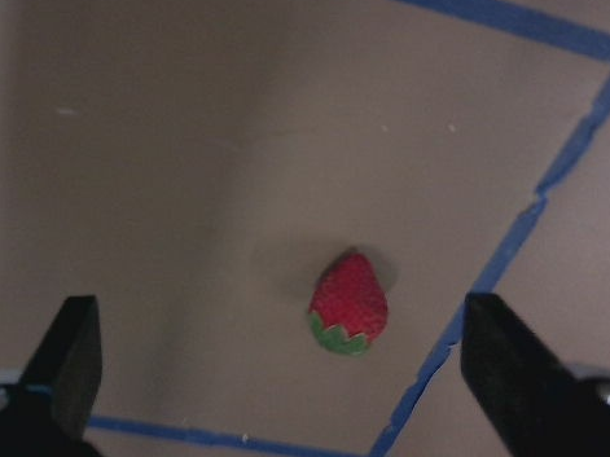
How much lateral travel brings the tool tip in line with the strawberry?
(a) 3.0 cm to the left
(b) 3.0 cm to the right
b
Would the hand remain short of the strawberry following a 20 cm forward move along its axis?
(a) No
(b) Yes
a
